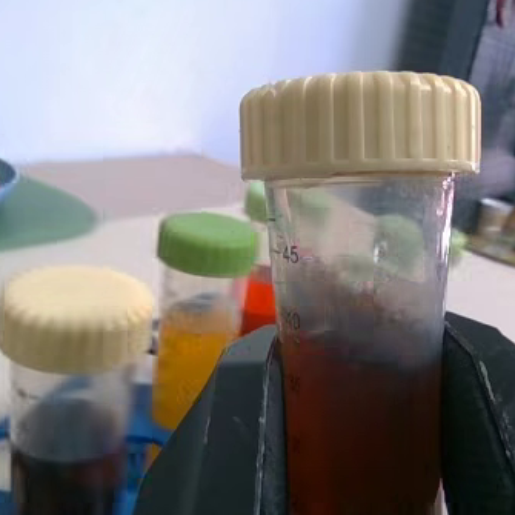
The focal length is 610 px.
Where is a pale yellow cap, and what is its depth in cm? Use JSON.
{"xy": [360, 122], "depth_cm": 7.2}
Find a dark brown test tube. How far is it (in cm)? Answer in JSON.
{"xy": [362, 497], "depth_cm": 8.3}
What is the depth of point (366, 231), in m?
0.077
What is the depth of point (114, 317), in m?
0.133
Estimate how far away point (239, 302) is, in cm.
21.1
